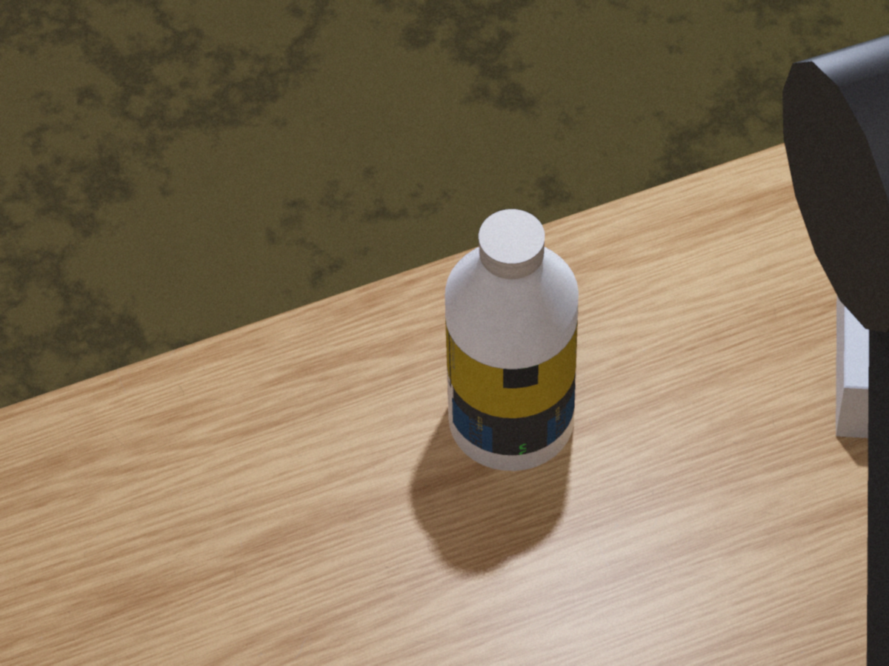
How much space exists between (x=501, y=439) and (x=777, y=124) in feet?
4.022

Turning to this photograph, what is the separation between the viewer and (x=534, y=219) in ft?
4.513

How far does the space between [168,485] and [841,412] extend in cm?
33.3

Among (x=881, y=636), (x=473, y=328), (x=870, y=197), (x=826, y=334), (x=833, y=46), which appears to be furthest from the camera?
(x=833, y=46)

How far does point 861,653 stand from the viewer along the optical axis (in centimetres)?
142.7

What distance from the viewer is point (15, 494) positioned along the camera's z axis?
148.3 centimetres

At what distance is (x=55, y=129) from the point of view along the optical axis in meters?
2.646

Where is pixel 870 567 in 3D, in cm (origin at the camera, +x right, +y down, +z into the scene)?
(13.4, 7.4, 94.8)

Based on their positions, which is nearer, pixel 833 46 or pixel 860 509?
pixel 860 509

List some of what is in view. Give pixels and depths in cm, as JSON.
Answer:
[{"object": "bottle", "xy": [511, 346], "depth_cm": 139.3}]

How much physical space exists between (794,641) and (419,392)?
0.228 m

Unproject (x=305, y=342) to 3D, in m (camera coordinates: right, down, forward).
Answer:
(-0.071, 0.005, 1.529)

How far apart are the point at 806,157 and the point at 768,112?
1816mm

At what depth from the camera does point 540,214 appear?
2.586m

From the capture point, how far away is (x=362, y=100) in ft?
8.718

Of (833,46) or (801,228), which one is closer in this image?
(801,228)

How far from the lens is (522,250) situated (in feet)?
4.483

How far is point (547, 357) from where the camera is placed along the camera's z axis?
1.407 metres
